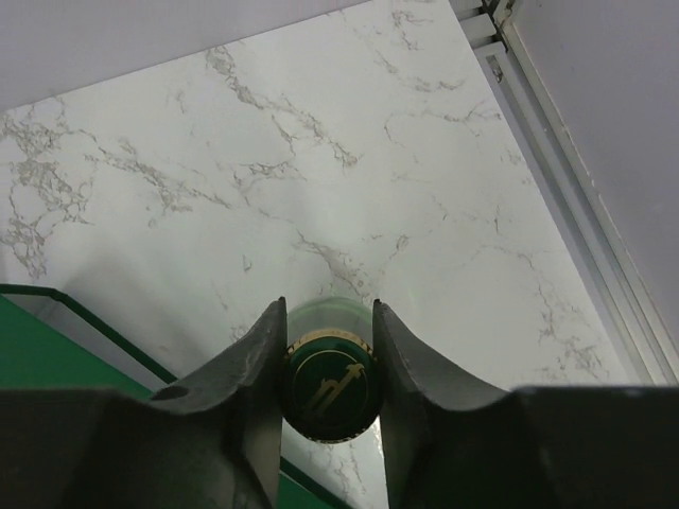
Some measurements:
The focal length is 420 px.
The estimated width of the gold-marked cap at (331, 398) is 24 mm.
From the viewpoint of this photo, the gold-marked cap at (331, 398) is 100 mm away.
